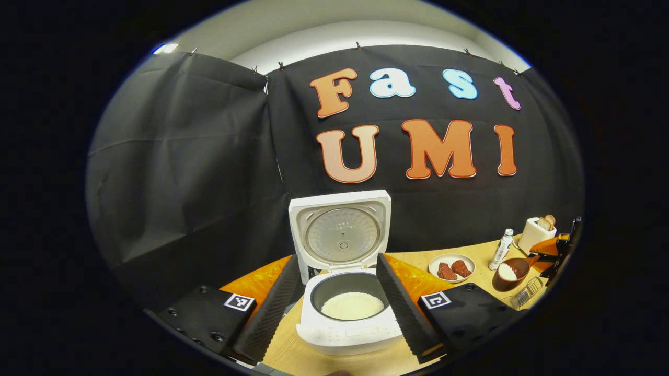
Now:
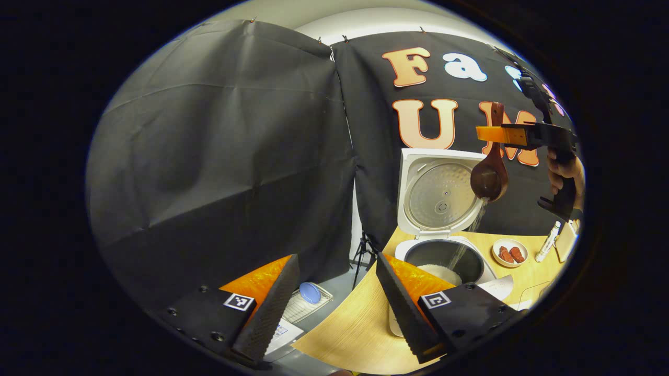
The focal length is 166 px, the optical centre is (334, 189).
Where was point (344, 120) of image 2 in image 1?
[272, 156]
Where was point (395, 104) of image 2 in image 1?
[318, 137]
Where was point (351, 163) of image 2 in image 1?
[283, 200]
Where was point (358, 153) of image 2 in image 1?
[289, 189]
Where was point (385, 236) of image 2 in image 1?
hidden
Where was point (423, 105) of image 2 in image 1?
[344, 134]
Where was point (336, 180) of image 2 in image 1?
[268, 217]
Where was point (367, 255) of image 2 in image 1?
hidden
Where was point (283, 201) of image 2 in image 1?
[216, 243]
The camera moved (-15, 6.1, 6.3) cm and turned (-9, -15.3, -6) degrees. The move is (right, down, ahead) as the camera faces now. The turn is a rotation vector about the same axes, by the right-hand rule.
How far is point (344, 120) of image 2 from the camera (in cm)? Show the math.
Match in image 1: (272, 156)
Lens distortion: too large to triangulate
Estimated depth ≈ 95.1 cm
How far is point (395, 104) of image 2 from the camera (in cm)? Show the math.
Match in image 1: (318, 137)
Lens distortion: too large to triangulate
Estimated depth ≈ 77.1 cm
